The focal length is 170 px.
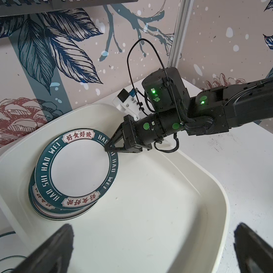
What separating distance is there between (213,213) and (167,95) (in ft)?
0.940

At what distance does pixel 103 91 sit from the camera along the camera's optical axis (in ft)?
2.225

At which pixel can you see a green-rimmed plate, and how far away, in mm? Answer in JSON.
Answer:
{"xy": [79, 165], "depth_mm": 454}

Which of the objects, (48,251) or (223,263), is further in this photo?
(223,263)

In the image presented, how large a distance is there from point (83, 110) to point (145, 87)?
0.845 feet

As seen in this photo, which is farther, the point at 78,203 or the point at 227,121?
the point at 78,203

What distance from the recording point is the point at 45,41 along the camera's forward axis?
45.7 centimetres

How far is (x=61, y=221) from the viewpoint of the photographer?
1.282ft

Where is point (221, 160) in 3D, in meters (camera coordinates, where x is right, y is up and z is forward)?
(0.278, -0.073, 0.515)

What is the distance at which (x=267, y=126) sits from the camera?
2.215 ft

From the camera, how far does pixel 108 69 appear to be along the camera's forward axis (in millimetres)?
640

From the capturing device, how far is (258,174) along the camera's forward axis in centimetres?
49.0

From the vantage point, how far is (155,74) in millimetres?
316

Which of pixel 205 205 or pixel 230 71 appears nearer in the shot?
pixel 205 205

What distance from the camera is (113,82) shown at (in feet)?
2.262

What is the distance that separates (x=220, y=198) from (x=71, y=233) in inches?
14.19

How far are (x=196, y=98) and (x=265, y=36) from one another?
474 millimetres

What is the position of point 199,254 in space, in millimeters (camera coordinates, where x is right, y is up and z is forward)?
(136, -235, 340)
